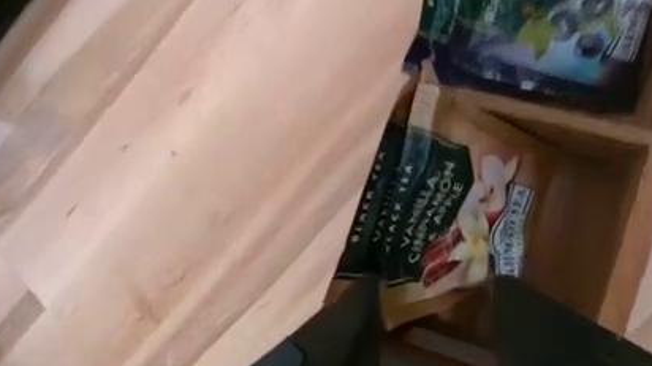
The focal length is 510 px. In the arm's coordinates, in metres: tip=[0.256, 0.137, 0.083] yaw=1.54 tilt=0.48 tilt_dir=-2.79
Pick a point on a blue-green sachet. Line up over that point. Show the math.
Blue-green sachet: pixel (530, 2)
Where the gripper would land: (455, 290)
Gap right in the image ≈ 0.024 m
Gap up in the image ≈ 0.087 m
Image right, in the arm's axes = (cos(yaw), sin(yaw)) = (cos(1.54), sin(1.54)) = (0.031, 1.000)
Image up, in the arm's axes = (-sin(yaw), cos(yaw)) = (-1.000, 0.031)
Move = gap right × image right + gap up × image up = 0.024 × (0.031, 1.000) + 0.087 × (-1.000, 0.031) = (-0.086, 0.027) m
Target = tip + move = (0.256, 0.137) + (-0.086, 0.027) = (0.170, 0.164) m
Length of the move = √((-0.086)² + 0.027²) = 0.090 m
Lined up already (within 0.02 m)? 0.090 ≥ 0.02, so no
